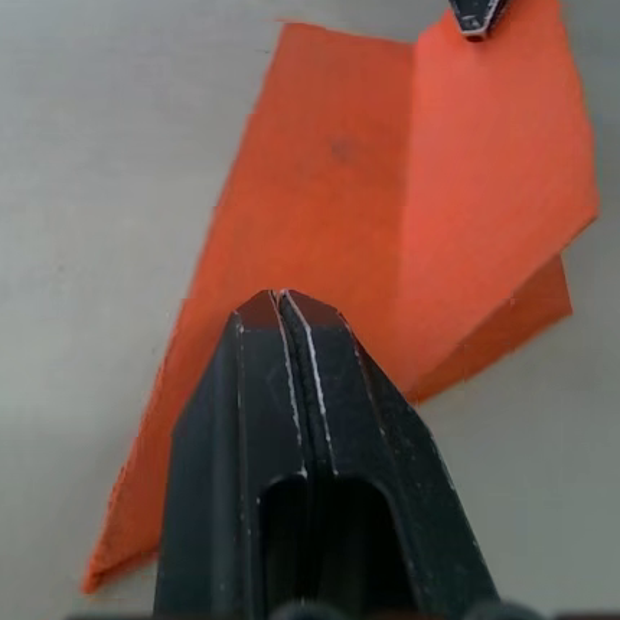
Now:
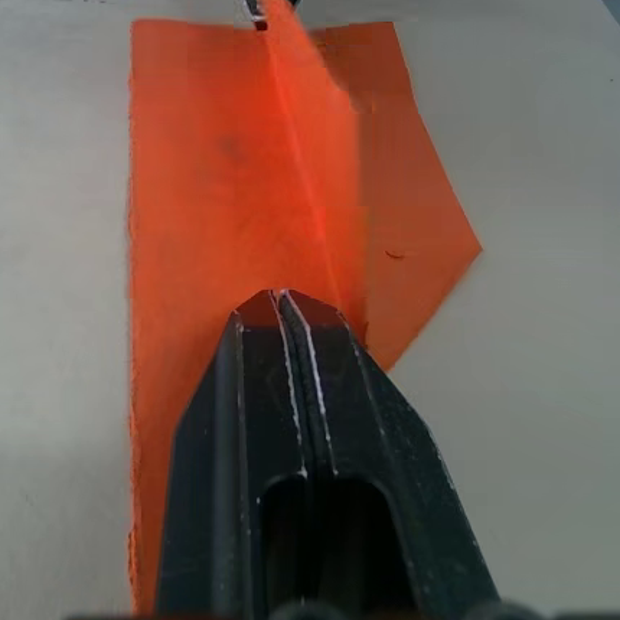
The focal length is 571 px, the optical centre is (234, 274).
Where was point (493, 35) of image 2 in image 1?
out of view
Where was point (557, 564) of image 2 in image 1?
out of view
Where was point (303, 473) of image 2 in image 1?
on the gripper
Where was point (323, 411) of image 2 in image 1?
on the gripper
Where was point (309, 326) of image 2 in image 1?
on the gripper
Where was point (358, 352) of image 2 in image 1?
on the gripper
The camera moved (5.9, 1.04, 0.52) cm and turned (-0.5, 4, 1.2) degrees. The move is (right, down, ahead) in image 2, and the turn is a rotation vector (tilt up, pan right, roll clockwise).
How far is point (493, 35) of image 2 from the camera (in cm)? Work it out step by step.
Same point in image 1: out of view, so can't triangulate
Depth by eye ≈ 16.3 cm
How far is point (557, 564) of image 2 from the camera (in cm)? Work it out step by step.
Same point in image 1: out of view, so can't triangulate
Depth by eye ≈ 8.1 cm
